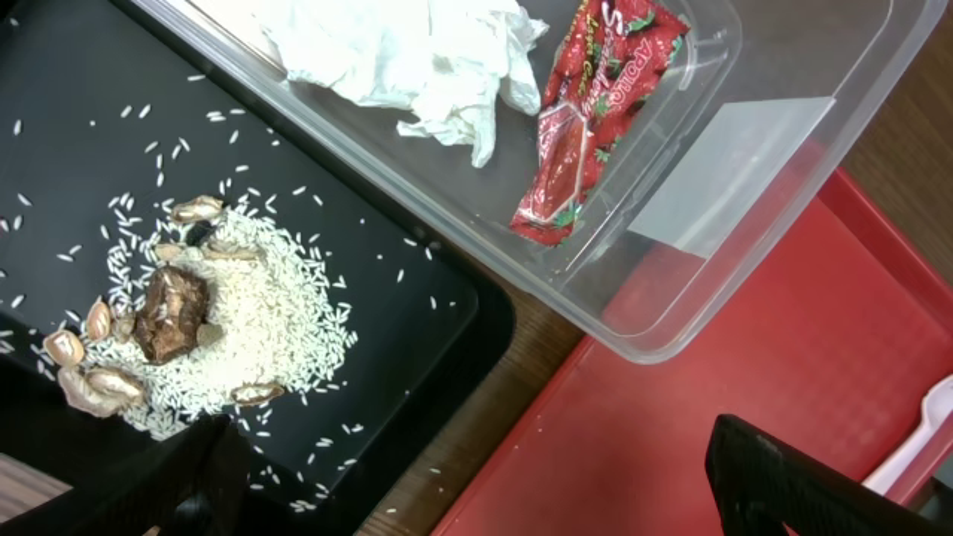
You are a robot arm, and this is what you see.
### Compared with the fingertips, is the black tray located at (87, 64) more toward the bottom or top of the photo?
Top.

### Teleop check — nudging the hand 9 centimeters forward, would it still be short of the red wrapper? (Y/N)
Y.

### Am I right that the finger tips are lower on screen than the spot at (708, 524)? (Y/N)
N.

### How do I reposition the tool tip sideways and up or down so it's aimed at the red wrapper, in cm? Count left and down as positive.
(-7.3, -6.6)

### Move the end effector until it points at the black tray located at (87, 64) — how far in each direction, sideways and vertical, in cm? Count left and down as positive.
(+17.4, -5.9)

